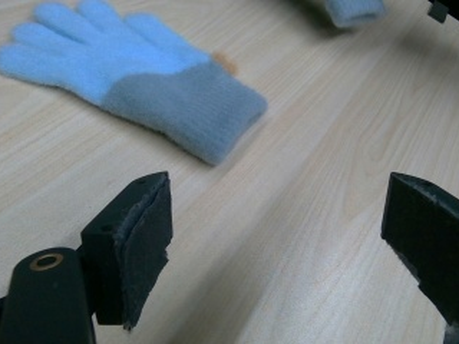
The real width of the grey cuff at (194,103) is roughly 0.062 meters.
